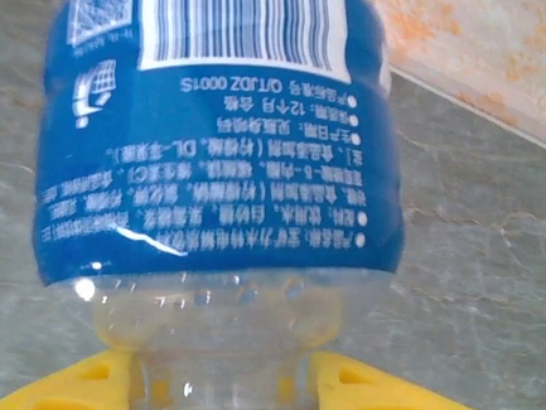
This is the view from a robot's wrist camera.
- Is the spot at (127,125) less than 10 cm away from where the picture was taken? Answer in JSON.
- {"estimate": true}
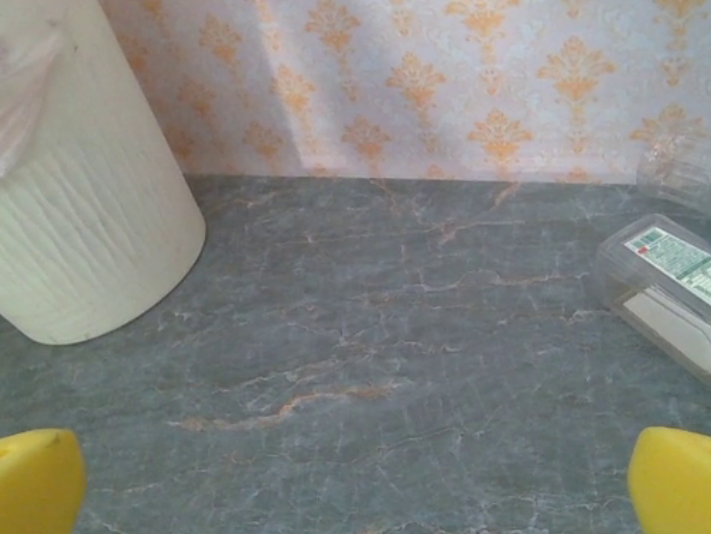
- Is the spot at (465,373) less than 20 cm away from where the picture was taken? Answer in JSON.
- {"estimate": false}
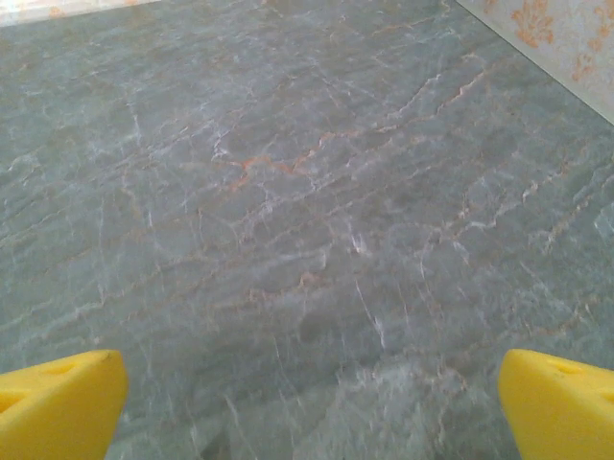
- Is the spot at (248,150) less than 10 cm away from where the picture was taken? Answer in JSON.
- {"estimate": false}
